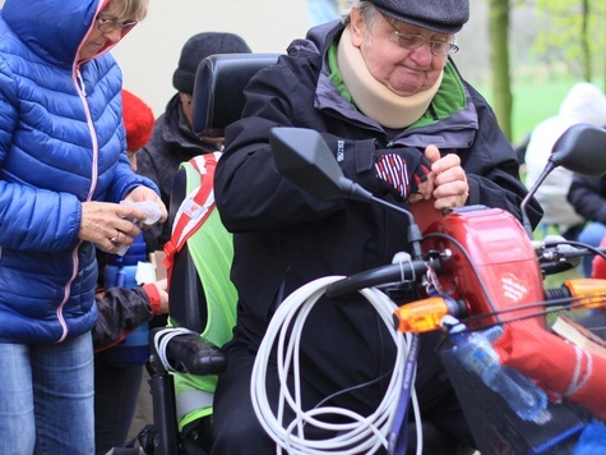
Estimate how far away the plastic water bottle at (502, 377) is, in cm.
243.8
